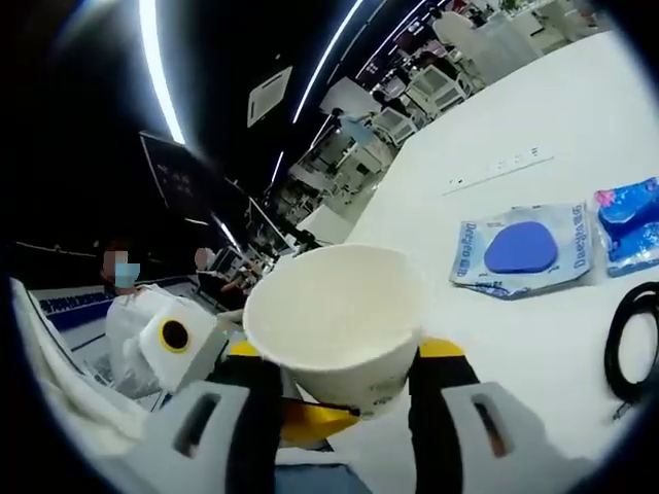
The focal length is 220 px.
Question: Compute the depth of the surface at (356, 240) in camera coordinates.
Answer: about 0.775 m

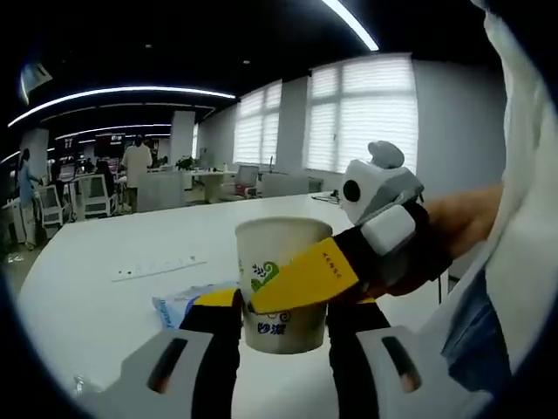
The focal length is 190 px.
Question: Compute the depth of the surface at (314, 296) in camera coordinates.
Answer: about 0.074 m

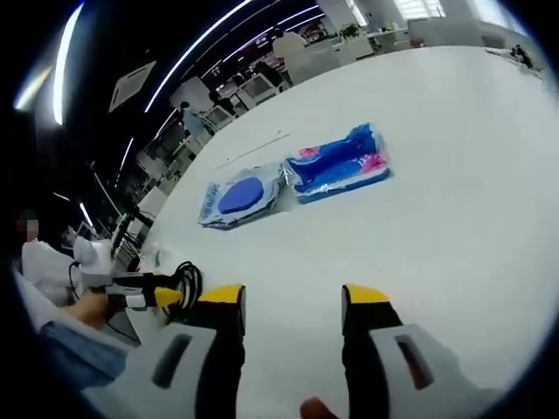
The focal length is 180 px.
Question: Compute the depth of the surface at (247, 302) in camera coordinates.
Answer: about 0.187 m

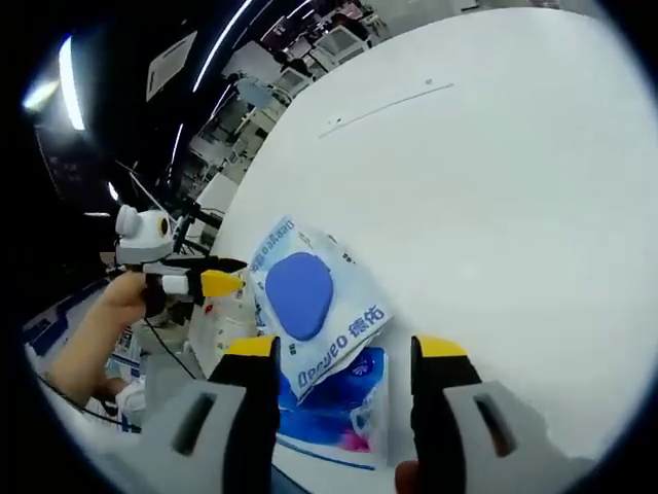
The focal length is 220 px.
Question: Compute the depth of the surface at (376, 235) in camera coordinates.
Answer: about 0.210 m

